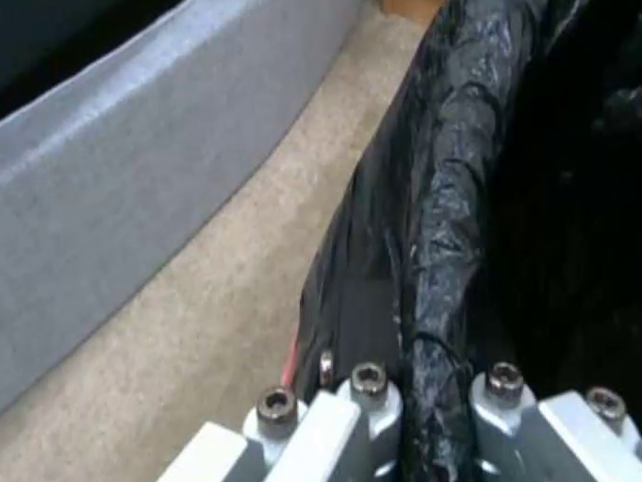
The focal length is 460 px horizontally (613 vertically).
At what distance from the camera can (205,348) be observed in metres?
0.505

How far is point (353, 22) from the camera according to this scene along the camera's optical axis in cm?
80.4

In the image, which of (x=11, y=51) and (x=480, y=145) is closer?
(x=480, y=145)

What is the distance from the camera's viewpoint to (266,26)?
0.562 meters

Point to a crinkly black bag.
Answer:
(451, 215)

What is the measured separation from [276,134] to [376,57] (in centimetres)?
23.5

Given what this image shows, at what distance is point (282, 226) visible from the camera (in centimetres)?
59.0

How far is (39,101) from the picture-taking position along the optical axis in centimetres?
42.0

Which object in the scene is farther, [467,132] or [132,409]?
[132,409]

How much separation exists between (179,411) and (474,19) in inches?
16.70

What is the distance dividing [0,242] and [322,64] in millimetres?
462

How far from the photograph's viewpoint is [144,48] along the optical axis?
467mm

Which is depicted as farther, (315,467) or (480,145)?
(480,145)

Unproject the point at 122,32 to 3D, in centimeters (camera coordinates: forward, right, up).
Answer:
(46.4, -18.9, 15.0)

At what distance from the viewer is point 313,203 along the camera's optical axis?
0.610 m

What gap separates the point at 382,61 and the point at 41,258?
1.784 feet

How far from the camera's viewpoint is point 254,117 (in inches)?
23.43

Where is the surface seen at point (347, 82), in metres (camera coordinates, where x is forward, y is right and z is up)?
(0.740, 0.045, 0.190)
